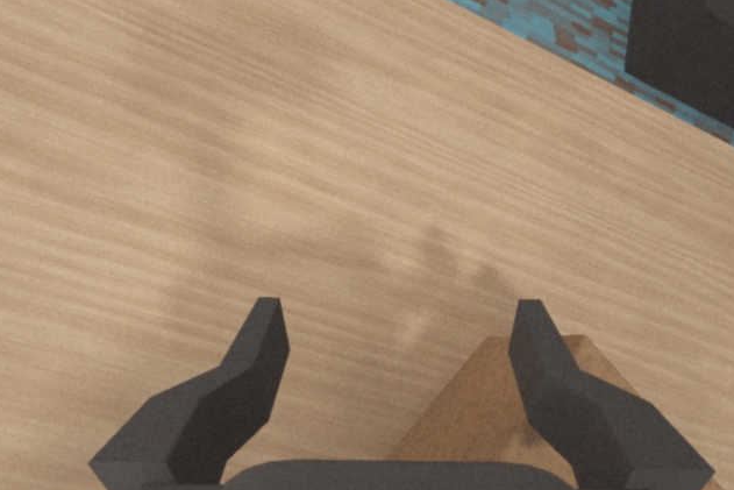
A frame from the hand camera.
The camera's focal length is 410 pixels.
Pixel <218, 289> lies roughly 0.077 meters from the fingertips.
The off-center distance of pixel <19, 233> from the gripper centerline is 0.131 meters to the left.
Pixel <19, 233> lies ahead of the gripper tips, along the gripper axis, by 0.031 meters.
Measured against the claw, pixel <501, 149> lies right.
